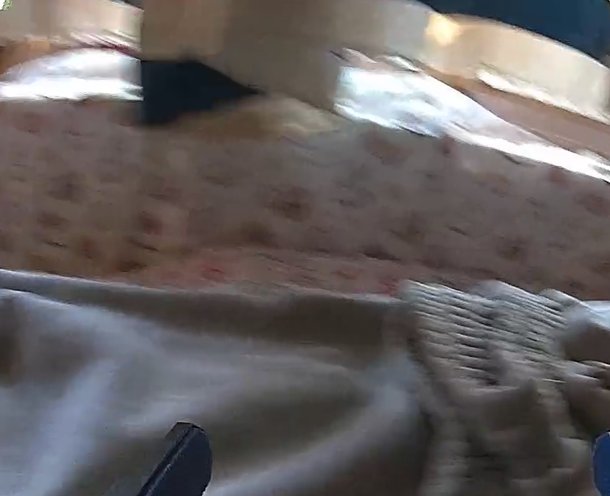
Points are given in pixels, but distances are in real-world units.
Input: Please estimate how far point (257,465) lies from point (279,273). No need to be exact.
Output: 0.24 m
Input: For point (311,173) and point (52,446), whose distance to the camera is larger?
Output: point (311,173)
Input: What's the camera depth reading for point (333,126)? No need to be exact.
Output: 0.43 m
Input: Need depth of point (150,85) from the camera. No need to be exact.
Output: 0.35 m
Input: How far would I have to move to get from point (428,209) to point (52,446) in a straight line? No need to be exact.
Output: 0.39 m
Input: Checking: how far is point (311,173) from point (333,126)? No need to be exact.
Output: 0.05 m
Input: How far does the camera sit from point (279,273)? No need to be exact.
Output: 0.42 m
